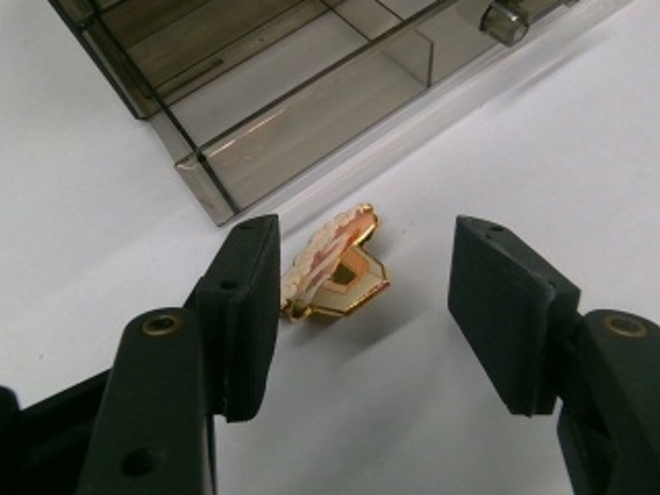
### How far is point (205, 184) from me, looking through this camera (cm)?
About 11.3 cm.

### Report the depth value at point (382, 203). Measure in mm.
Depth: 130 mm.

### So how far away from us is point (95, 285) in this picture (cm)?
Depth: 13.2 cm.

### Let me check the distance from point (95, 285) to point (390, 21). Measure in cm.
My estimate is 13.1 cm.

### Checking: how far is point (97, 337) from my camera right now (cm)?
It's about 12.5 cm away.

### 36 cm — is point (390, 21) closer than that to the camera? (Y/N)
Y

